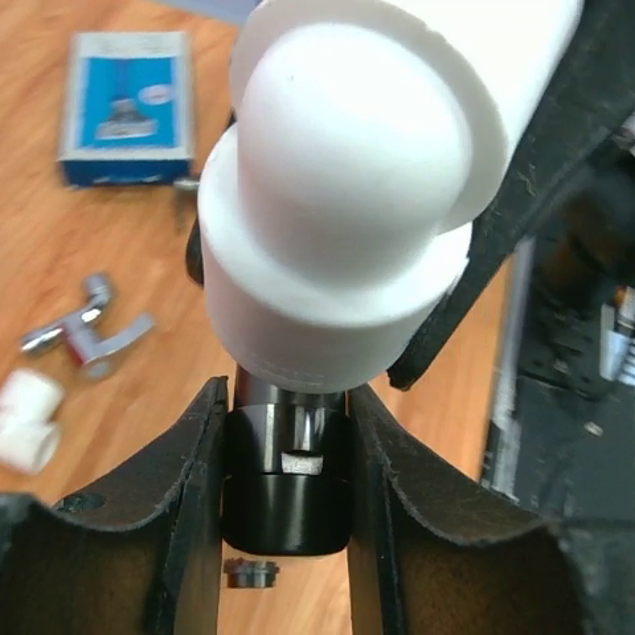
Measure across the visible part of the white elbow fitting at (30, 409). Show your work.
Real size ≈ 6.2 cm
Edge pixels: (11, 468), (42, 375)
Apparent size = sqrt((42 - 11)^2 + (468 - 375)^2) = 98 px
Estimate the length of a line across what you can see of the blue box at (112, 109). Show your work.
Real size ≈ 11.6 cm
Edge pixels: (65, 110), (192, 108)
Apparent size = sqrt((192 - 65)^2 + (110 - 108)^2) = 127 px
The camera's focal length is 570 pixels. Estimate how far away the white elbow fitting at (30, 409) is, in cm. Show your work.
Depth = focal length * real size / apparent size = 570 * 6.2 / 98 = 36.1 cm
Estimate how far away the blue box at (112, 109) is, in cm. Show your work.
Depth = focal length * real size / apparent size = 570 * 11.6 / 127 = 52.1 cm
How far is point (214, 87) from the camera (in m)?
0.609
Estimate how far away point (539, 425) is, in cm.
44.4
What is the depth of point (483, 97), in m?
0.066
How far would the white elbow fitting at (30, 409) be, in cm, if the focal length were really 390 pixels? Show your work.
Depth = focal length * real size / apparent size = 390 * 6.2 / 98 = 24.7 cm
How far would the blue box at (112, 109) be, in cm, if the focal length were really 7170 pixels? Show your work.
Depth = focal length * real size / apparent size = 7170 * 11.6 / 127 = 654.9 cm
